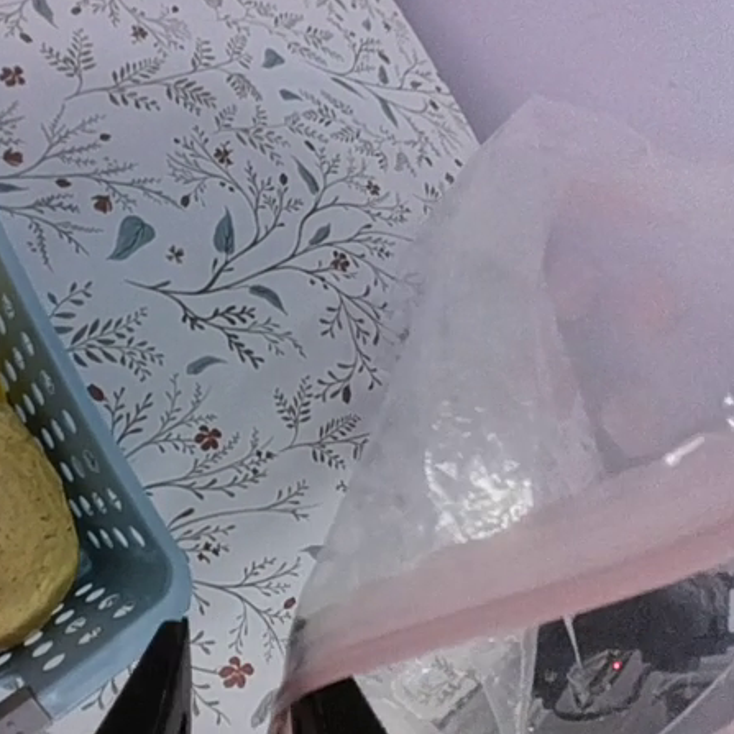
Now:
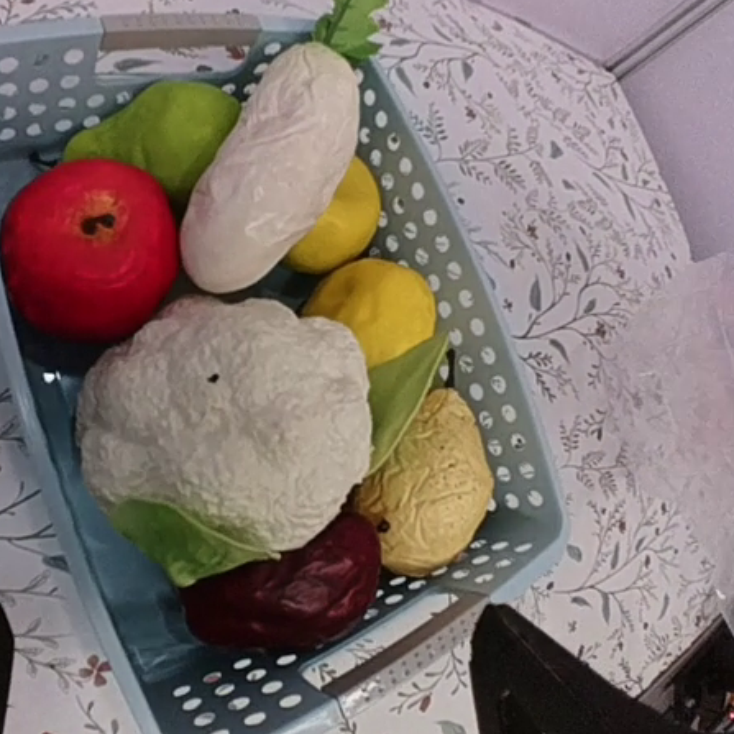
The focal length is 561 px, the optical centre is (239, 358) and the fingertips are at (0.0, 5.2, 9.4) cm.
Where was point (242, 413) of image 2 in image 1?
out of view
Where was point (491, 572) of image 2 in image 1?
[67, 650]
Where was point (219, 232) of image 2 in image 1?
out of view
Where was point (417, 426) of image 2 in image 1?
out of view
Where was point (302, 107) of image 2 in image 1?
out of view
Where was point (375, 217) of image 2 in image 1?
out of view
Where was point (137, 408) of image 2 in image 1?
out of view
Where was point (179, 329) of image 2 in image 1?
out of view
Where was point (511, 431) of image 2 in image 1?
[81, 445]
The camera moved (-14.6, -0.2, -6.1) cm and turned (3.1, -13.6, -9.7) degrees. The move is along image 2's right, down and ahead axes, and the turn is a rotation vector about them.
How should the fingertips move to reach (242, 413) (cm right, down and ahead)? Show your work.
Same point in image 1: out of view, so can't triangulate
Depth by eye ≈ 17.3 cm
Right of the camera = (x − centre x) × depth / focal length = (242 − 239) × 17.3 / 561 = 0.1 cm
Down from the camera = (y − centre y) × depth / focal length = (413 − 358) × 17.3 / 561 = 1.7 cm
Offset = (right, down, depth) − fingertips = (0.1, 1.7, 17.3) − (0.0, 5.2, 9.4) = (0.1, -3.5, 7.9) cm
Is that point where the fingertips would close? no
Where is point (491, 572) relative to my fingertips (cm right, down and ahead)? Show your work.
Same point in image 1: (67, 650)
Lens distortion: too large to triangulate
Depth by eye ≈ 22.2 cm
Right of the camera ≈ 11.3 cm
Down from the camera ≈ 9.6 cm
Offset = (right, down, depth) − fingertips = (11.3, 9.6, 22.2) − (0.0, 5.2, 9.4) = (11.3, 4.4, 12.8) cm
Is that point where the fingertips would close? no
